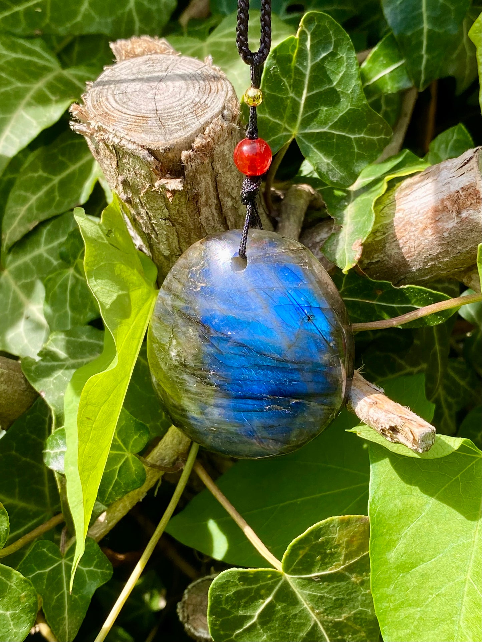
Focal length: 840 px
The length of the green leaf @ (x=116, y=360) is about 8.0cm.
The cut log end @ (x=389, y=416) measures 0.7cm across.
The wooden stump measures 3.2cm across.
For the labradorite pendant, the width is 4.0cm.
